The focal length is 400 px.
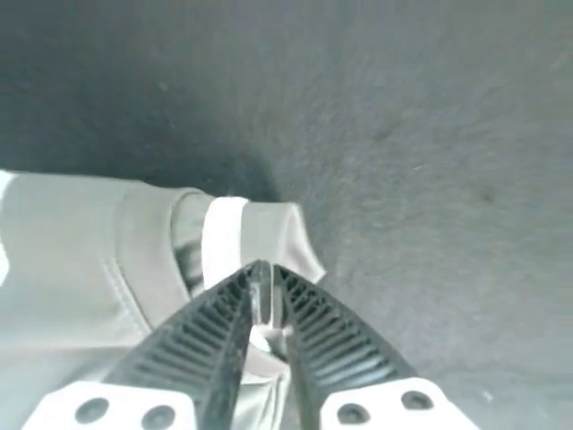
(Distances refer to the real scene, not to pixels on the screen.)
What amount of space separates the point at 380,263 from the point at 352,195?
3.3 cm

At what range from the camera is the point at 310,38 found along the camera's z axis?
16.0 centimetres

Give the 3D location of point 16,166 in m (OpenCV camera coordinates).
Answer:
(-0.114, -0.020, 0.163)

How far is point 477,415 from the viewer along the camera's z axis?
19.2 cm

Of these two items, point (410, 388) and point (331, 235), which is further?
point (331, 235)

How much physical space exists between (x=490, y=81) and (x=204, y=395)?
15.9cm

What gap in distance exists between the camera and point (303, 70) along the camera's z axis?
0.16m

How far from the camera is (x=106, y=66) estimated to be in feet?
0.52

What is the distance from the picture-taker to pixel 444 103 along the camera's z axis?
16.7 cm

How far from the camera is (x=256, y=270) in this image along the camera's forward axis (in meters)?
0.13

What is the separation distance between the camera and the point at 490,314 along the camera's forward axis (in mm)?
184

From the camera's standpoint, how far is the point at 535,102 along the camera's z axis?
6.65 inches

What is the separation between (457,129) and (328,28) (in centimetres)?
6.7

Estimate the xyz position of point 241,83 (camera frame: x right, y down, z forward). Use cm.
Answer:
(-2.3, -5.3, 16.2)

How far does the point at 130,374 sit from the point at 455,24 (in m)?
0.17

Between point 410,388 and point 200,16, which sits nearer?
point 410,388

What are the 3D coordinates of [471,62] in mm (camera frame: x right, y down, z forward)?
(70, -62, 165)

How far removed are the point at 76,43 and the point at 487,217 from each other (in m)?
0.18

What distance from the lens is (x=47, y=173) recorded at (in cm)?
16.4

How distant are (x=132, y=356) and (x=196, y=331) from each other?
1.5cm
